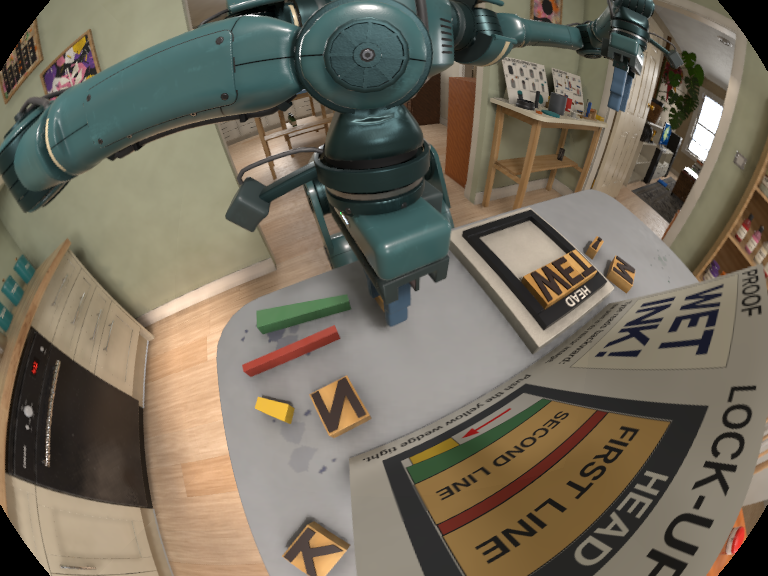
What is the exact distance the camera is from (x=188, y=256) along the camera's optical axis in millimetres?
1236

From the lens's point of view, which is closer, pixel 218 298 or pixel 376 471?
pixel 376 471

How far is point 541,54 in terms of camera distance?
105.5 centimetres

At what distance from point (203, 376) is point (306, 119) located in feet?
11.12

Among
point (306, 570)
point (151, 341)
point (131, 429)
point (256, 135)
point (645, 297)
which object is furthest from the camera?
point (256, 135)

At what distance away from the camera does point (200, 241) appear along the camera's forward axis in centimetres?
121.6

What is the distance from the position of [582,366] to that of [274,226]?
2.06 m

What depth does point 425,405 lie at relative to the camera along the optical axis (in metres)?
0.26

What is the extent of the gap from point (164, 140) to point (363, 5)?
1.32 m

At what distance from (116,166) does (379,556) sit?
1.56m

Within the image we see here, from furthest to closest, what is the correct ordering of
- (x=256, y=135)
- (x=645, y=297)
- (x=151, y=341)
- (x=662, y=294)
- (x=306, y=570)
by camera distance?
(x=256, y=135) > (x=151, y=341) > (x=645, y=297) > (x=662, y=294) > (x=306, y=570)

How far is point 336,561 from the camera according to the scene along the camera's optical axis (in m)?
0.14

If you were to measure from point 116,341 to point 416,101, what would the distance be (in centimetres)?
392.2

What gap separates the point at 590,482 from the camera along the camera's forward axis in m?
0.08

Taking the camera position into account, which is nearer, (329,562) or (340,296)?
(329,562)

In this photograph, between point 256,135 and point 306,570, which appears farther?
point 256,135

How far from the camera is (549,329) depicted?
0.28 metres

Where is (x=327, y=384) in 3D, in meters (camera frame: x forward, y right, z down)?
(0.283, -0.064, 0.109)

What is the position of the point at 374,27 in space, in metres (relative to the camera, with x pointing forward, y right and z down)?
(0.068, -0.004, -0.102)

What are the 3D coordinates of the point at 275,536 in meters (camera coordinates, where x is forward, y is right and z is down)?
(0.171, -0.111, 0.255)

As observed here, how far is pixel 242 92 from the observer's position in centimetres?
8.6

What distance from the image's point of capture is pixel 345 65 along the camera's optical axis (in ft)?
0.26

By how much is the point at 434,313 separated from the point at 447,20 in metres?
0.46
